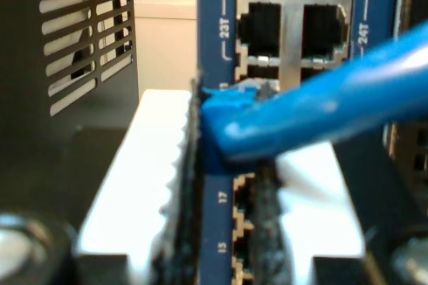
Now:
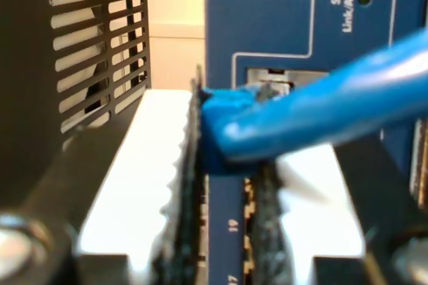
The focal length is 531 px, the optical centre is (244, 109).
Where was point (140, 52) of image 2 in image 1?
[125, 21]
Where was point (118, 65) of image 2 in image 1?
[103, 32]
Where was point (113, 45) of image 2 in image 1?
[98, 12]
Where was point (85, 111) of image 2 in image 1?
[71, 76]
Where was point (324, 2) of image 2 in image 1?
out of view
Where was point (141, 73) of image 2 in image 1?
[127, 43]
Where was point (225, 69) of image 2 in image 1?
out of view
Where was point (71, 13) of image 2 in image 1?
out of view
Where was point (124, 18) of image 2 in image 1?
out of view
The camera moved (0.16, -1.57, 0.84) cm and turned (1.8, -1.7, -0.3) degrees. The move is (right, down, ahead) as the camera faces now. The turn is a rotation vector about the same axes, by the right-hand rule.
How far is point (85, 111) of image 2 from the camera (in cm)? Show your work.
Same point in image 1: (71, 76)
Lens distortion: small
Corrected for the turn = (71, 76) rotated by (-1.8, 1.7, 0.3) degrees = (89, 92)
Disparity in y = 92 - 111 = -19 px
Pixels from centre = 92 - 109 = -17 px
Depth = (focal length × move down - pixels from centre × move ahead) / disparity = (531 × (-1.57) - (-17) × 0.84) / (-19) = (-833.67 - (-14.28)) / (-19) = -819.39 / (-19) = 43.1 cm
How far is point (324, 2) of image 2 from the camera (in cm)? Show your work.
Same point in image 1: out of view, so can't triangulate
Estimated depth ≈ 11.8 cm
